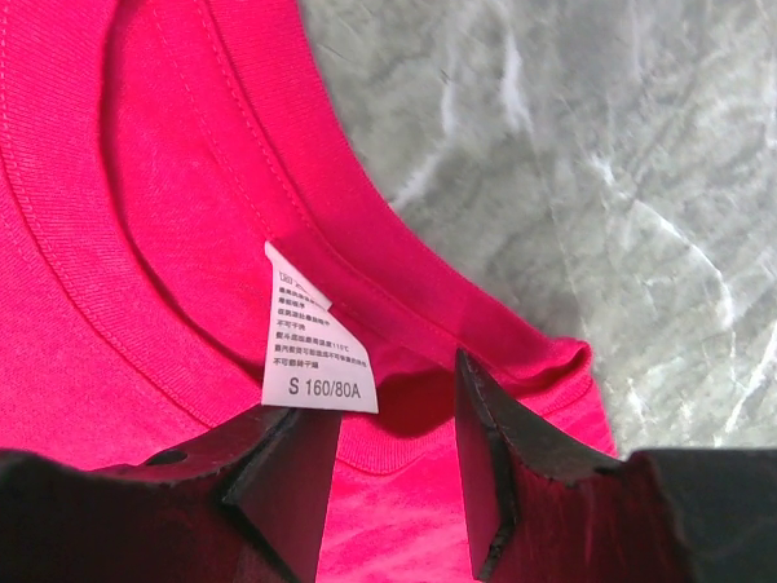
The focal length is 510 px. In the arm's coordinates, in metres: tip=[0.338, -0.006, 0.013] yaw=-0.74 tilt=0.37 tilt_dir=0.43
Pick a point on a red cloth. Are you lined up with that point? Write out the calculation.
Red cloth: pixel (170, 138)
Where the gripper would land: (395, 359)
Offset right in the image: about -0.051 m
Offset up in the image: about 0.066 m
Image right, in the arm's axes = (cos(yaw), sin(yaw)) = (cos(-0.74), sin(-0.74)) = (0.738, -0.674)
Image up, in the arm's axes = (-sin(yaw), cos(yaw)) = (0.674, 0.738)
Move = offset right * image right + offset up * image up = -0.051 * (0.738, -0.674) + 0.066 * (0.674, 0.738) = (0.007, 0.083) m
Goal = tip + move = (0.338, -0.006) + (0.007, 0.083) = (0.345, 0.077) m
Distance to move = sqrt(0.007^2 + 0.083^2) = 0.083 m
Lined up (within 0.02 m)? 0.083 >= 0.02, so no
